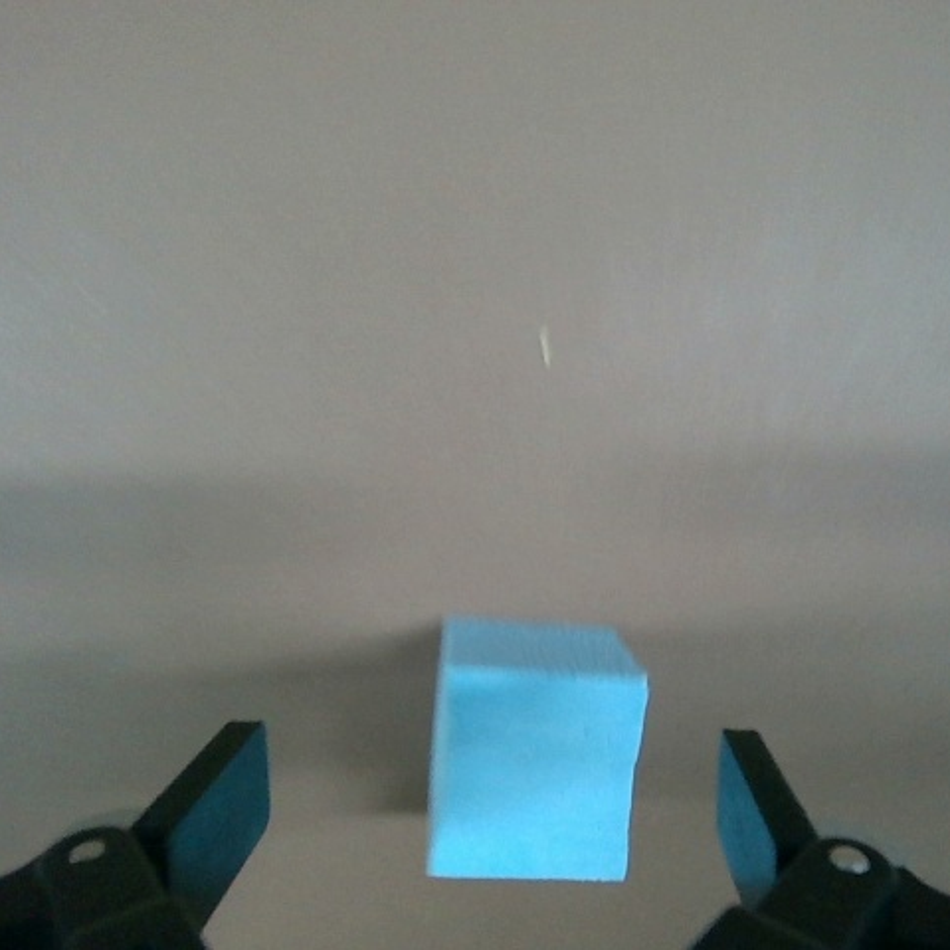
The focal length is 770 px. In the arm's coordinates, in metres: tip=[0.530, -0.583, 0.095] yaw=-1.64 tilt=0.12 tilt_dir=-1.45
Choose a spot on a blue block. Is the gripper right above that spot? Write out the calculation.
Blue block: pixel (539, 755)
Where the gripper would land: (487, 721)
Gap right in the picture ~ 0.013 m
Gap up in the picture ~ -0.009 m
Picture right, in the arm's axes = (cos(yaw), sin(yaw)) = (cos(-1.64), sin(-1.64)) = (-0.069, -0.998)
Picture up, in the arm's axes = (-sin(yaw), cos(yaw)) = (0.998, -0.069)
Move = gap right * picture right + gap up * picture up = 0.013 * (-0.069, -0.998) + (-0.009) * (0.998, -0.069) = (-0.010, -0.012) m
Target = tip + move = (0.530, -0.583) + (-0.010, -0.012) = (0.520, -0.595) m
Length of the move = sqrt((-0.010)**2 + (-0.012)**2) = 0.016 m
Lined up (within 0.02 m)? 0.016 < 0.02, so yes
